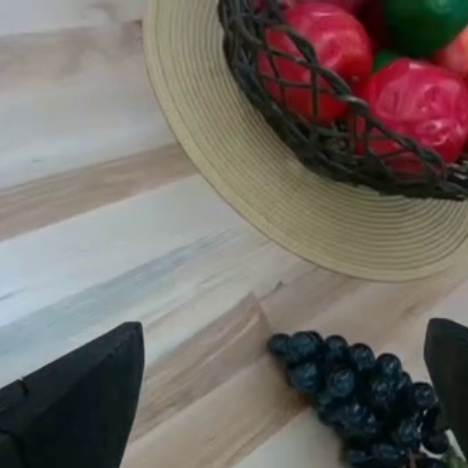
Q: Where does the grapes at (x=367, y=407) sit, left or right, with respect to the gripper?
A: right
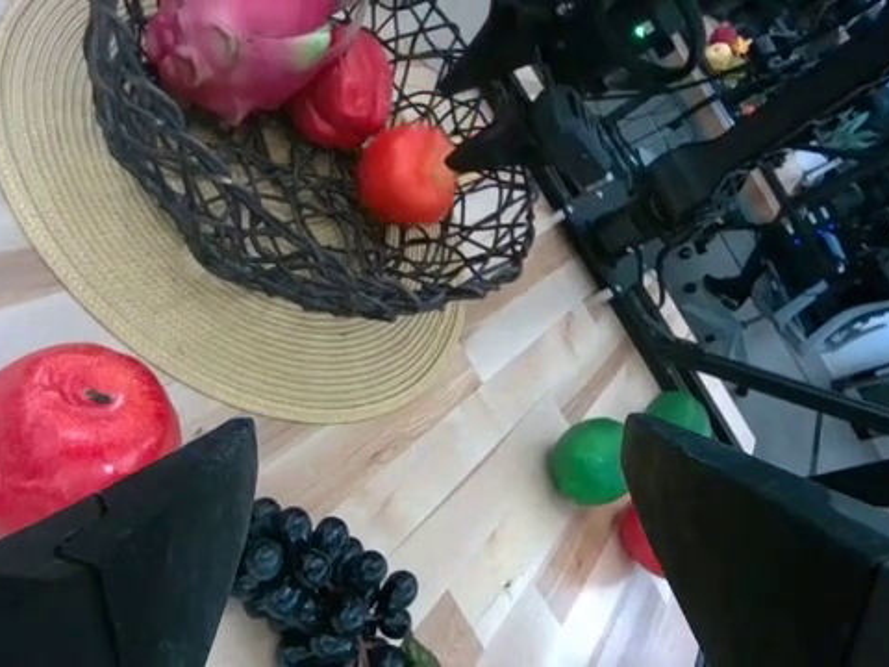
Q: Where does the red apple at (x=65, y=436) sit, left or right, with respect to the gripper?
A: left
